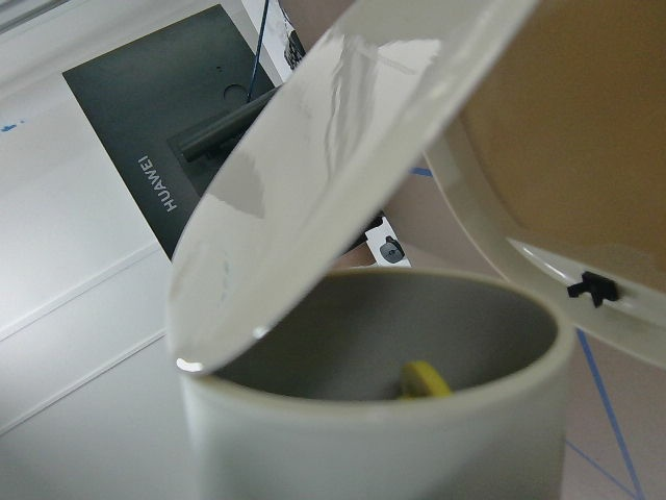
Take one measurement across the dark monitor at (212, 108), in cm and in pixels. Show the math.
Physical size: about 31.6 cm
Edge pixels: (115, 166), (267, 77)
Size in the image = sqrt((267 - 115)^2 + (166 - 77)^2) = 176 px
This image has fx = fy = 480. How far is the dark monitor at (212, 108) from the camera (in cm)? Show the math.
Depth = focal length * physical size / size in the image = 480 * 31.6 / 176 = 86.2 cm
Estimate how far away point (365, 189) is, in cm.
8.1
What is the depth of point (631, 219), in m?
0.160
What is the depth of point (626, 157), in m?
0.170
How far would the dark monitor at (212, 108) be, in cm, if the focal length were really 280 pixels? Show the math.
Depth = focal length * physical size / size in the image = 280 * 31.6 / 176 = 50.3 cm
